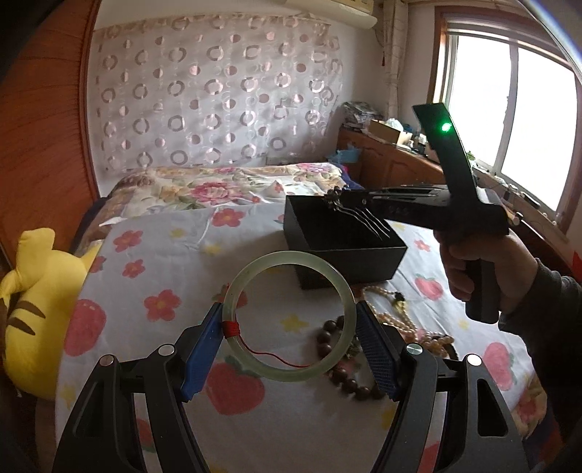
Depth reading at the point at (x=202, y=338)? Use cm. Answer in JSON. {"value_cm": 8.3}
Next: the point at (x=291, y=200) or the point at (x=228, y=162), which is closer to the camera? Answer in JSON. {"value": "point at (x=291, y=200)"}
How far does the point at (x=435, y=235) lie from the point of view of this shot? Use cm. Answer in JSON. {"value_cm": 17.5}
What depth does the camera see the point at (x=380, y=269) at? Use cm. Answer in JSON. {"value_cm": 25.5}
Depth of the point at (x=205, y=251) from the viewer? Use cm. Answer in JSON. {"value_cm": 28.4}
